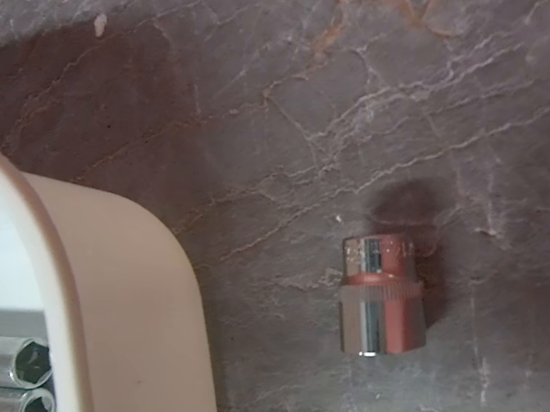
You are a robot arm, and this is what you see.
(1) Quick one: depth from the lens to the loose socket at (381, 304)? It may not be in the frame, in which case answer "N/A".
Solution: 131 millimeters
